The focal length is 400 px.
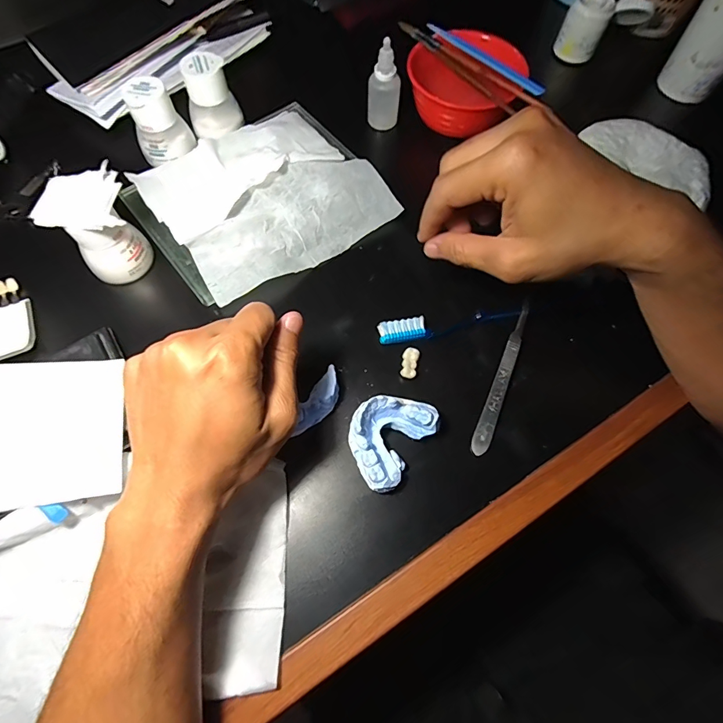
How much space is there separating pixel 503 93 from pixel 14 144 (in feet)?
1.525

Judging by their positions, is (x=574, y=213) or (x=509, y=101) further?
(x=509, y=101)

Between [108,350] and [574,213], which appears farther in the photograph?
[108,350]

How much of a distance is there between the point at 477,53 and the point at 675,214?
274 millimetres

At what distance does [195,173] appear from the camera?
35.9 cm

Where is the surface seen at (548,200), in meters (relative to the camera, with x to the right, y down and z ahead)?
(0.098, -0.085, 0.214)

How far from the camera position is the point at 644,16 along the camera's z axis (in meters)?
0.425

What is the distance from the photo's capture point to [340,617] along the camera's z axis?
0.812ft

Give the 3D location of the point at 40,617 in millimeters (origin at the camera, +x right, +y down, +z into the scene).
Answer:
(-193, 154, 241)

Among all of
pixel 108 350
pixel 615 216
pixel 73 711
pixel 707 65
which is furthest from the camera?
pixel 707 65

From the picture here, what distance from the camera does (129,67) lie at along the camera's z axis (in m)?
0.393

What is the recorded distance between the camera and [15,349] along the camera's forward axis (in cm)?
30.6

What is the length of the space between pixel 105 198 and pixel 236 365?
0.195m

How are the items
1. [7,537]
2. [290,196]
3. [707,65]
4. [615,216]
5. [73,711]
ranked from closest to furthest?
[73,711] < [615,216] < [7,537] < [290,196] < [707,65]

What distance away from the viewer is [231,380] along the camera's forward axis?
0.660ft

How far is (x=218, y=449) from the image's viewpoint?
0.206 m

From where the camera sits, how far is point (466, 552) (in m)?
0.263

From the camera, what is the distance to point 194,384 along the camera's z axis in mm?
201

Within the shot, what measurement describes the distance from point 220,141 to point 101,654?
389 mm

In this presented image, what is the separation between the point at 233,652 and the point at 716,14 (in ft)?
2.158

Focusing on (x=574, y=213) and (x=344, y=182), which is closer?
(x=574, y=213)

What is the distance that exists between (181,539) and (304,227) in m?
0.260

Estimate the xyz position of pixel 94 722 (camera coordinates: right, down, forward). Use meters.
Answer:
(-0.115, 0.155, 0.172)
